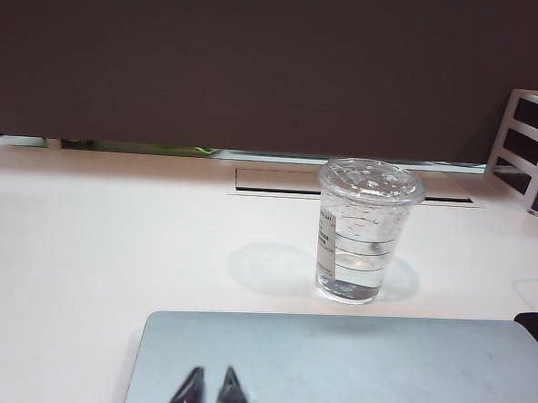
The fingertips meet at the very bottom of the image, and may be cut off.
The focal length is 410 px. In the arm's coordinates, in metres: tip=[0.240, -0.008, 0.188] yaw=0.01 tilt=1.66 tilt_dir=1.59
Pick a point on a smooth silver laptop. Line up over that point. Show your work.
Smooth silver laptop: pixel (338, 364)
Where the gripper would land: below the picture
Offset right in the picture ≈ 0.077 m
Offset up in the picture ≈ 0.160 m
Picture right, in the arm's axes = (cos(yaw), sin(yaw)) = (cos(0.01), sin(0.01)) = (1.000, 0.010)
Picture up, in the arm's axes = (-sin(yaw), cos(yaw)) = (-0.010, 1.000)
Move = offset right × picture right + offset up × picture up = 0.077 × (1.000, 0.010) + 0.160 × (-0.010, 1.000) = (0.075, 0.161) m
Goal = tip + move = (0.240, -0.008) + (0.075, 0.161) = (0.315, 0.153) m
Length of the move = √(0.075² + 0.161²) = 0.178 m
Already lined up (within 0.02 m)? 0.178 ≥ 0.02, so no
